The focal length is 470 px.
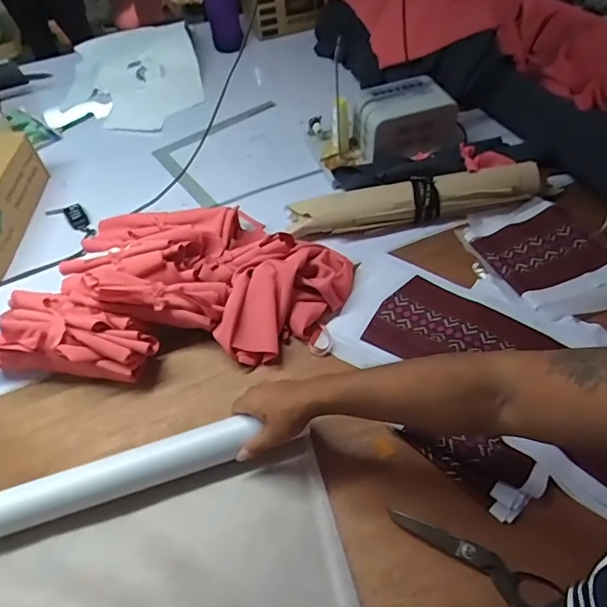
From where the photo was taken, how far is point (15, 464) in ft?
2.158

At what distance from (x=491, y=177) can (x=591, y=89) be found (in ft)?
1.260

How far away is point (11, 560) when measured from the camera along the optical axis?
573 mm

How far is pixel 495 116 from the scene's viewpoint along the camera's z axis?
1.130 m

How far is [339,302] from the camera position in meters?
0.792

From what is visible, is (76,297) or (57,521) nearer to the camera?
(57,521)

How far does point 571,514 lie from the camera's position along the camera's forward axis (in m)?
0.569

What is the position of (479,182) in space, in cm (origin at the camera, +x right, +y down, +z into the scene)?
(33.3, -23.0, 89.5)

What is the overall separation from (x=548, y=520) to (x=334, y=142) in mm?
801

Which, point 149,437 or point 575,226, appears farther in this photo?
point 575,226

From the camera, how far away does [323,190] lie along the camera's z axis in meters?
1.013

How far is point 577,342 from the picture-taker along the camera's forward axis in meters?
0.706

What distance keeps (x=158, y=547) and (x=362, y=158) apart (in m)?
0.811

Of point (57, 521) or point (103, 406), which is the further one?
point (103, 406)

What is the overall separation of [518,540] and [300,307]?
43.5 cm

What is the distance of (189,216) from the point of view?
88.0 centimetres

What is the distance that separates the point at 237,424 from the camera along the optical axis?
0.630 m

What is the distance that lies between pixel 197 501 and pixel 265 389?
171 millimetres

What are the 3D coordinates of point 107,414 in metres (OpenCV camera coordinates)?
(-0.295, 0.166, 0.710)

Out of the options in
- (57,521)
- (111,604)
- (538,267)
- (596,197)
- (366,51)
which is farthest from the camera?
(366,51)

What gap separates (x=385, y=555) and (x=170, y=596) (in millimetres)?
255

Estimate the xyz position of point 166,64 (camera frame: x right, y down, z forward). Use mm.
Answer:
(-389, -679, 1341)

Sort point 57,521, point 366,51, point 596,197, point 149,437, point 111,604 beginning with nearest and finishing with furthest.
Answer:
point 111,604
point 57,521
point 149,437
point 596,197
point 366,51
